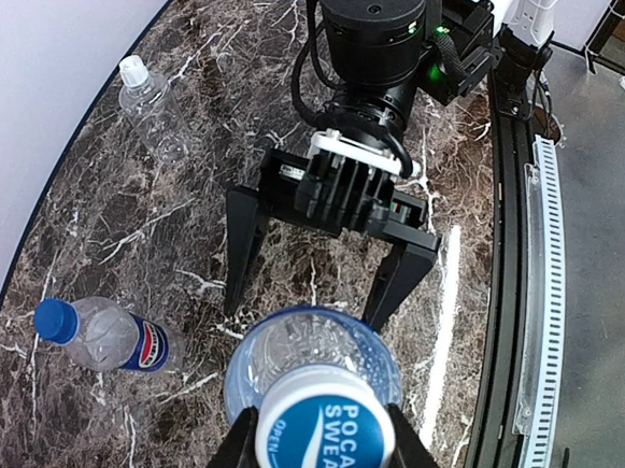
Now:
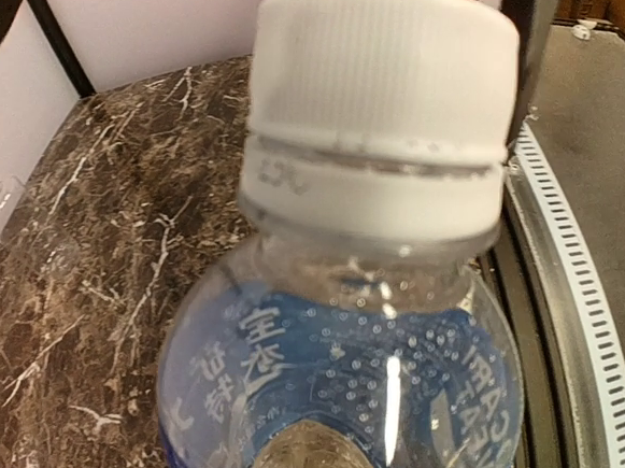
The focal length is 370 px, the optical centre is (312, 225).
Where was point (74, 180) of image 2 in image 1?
[181, 76]
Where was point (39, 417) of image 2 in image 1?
[141, 276]
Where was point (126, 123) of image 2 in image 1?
[234, 35]
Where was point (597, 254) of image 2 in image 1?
[570, 260]
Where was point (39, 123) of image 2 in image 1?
[139, 9]
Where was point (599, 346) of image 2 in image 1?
[551, 318]
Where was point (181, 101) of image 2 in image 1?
[289, 32]
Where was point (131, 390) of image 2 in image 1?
hidden
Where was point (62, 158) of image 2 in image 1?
[166, 51]
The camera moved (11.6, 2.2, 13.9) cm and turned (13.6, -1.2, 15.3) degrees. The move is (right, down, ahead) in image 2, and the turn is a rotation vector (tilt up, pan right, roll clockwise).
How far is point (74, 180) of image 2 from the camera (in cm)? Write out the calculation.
Same point in image 1: (181, 76)
Lens distortion: too large to triangulate
Depth ≈ 51.0 cm
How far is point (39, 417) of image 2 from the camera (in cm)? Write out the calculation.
Same point in image 1: (141, 276)
Lens distortion: too large to triangulate
Depth ≈ 28.5 cm
